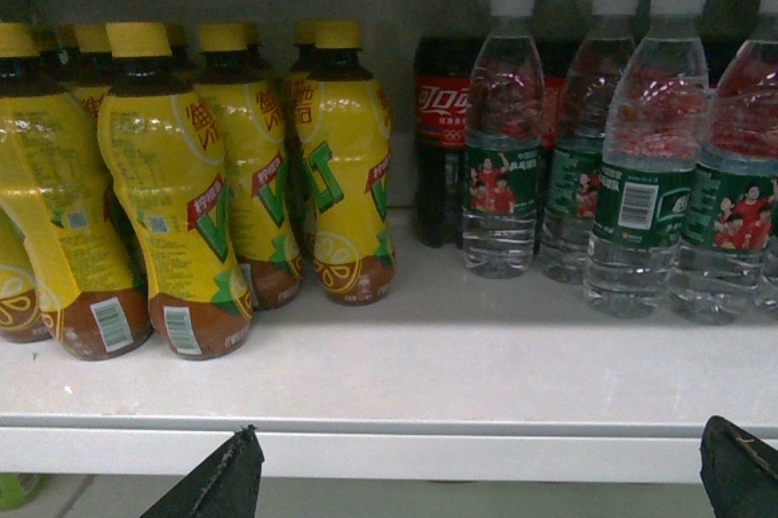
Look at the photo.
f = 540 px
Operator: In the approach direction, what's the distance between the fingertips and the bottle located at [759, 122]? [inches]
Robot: 11.1 in.
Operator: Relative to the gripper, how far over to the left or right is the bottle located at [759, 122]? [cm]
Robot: About 20.5 cm right.
